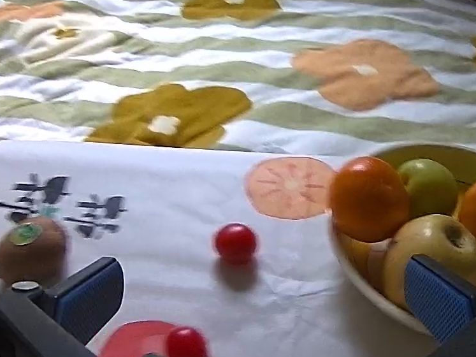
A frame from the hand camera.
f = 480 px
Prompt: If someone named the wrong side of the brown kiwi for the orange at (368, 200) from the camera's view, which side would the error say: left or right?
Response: Left

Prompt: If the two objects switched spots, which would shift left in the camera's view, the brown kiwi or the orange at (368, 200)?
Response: The orange

